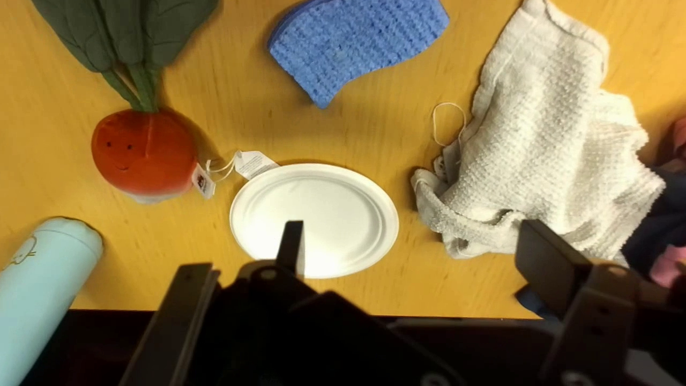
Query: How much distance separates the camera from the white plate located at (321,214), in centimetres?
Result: The white plate located at (321,214) sits about 39.3 centimetres away.
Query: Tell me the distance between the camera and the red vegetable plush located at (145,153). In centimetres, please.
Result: 28.9 centimetres, roughly.
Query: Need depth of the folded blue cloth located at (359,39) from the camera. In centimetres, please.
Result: Close to 24.9 centimetres.
